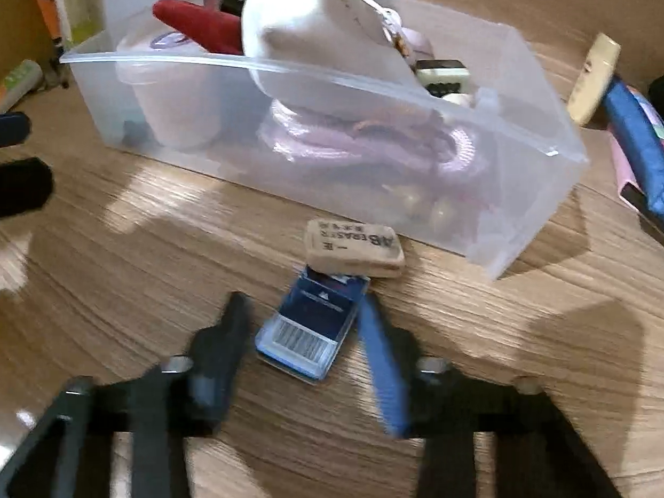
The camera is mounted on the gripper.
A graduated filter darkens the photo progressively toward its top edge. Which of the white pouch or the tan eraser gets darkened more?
The white pouch.
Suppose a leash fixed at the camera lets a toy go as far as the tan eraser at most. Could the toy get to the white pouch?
Yes.
